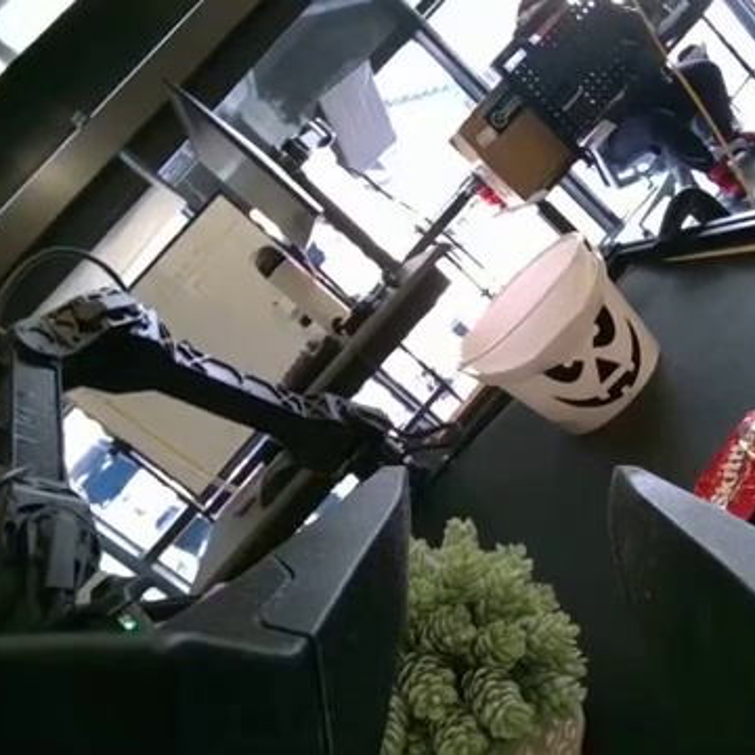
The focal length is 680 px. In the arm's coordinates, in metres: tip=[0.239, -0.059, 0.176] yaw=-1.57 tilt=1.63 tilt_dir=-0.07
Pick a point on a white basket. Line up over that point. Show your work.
White basket: pixel (563, 334)
Where the gripper would land: right of the image
Gap right in the image: about 0.007 m (as if seen from straight overhead; perspective puts the point's pixel left of the landing spot)
Gap up in the image: about 0.405 m
Image right, in the arm's axes = (cos(yaw), sin(yaw)) = (cos(-1.57), sin(-1.57)) = (0.001, -1.000)
Image up, in the arm's axes = (-sin(yaw), cos(yaw)) = (1.000, 0.001)
Move = gap right * image right + gap up * image up = 0.007 * (0.001, -1.000) + 0.405 * (1.000, 0.001) = (0.405, -0.007) m
New position = tip + move = (0.239, -0.059) + (0.405, -0.007) = (0.644, -0.066) m
Distance to move = sqrt(0.405^2 + (-0.007)^2) = 0.405 m
Lined up already (within 0.02 m)? 0.405 >= 0.02, so no
